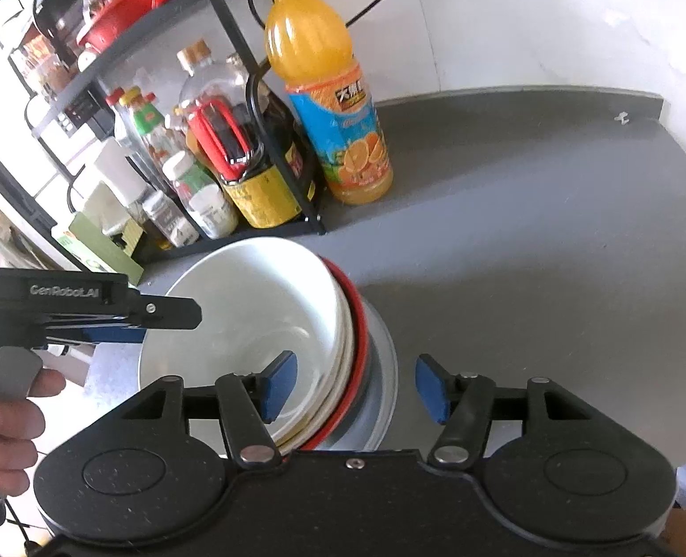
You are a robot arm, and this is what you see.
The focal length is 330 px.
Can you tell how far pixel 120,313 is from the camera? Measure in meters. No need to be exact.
0.12 meters
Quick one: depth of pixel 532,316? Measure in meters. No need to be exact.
0.27 meters
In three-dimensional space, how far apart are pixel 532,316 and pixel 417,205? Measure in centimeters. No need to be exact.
19 centimeters
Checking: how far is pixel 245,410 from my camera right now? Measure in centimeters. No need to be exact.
7 centimeters
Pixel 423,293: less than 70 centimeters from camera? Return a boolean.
true
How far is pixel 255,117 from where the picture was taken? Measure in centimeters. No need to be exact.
27 centimeters
